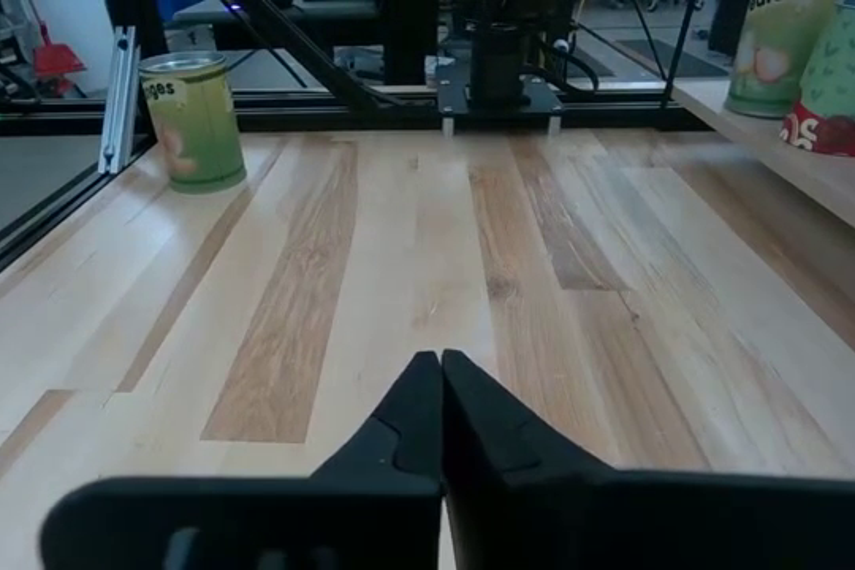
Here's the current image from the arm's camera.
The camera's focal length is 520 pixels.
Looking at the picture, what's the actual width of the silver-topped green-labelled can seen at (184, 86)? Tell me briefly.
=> 62 millimetres, roughly.
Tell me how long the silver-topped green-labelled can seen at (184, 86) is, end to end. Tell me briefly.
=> Best guess, 109 millimetres.
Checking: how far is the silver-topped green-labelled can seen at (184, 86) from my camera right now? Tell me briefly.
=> I'd estimate 385 millimetres.
